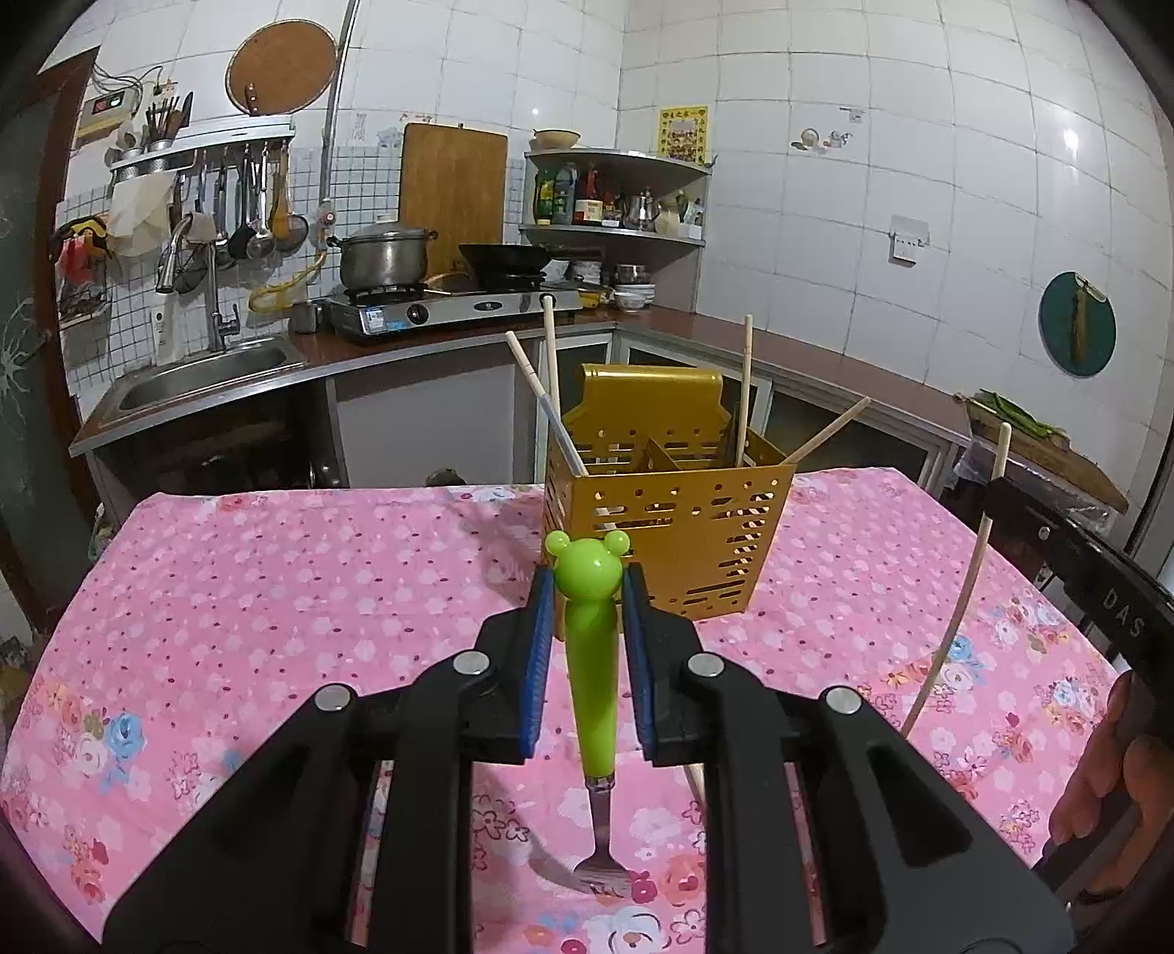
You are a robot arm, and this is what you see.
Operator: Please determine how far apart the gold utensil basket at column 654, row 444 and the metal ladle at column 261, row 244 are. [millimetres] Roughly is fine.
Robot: The distance is about 1253 millimetres.
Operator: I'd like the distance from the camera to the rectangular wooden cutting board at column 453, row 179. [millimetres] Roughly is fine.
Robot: Roughly 1326 millimetres from the viewpoint.
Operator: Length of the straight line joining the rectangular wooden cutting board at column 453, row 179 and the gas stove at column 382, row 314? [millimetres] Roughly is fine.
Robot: 782 millimetres
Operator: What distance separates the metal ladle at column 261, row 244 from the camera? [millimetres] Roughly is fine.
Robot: Approximately 896 millimetres.
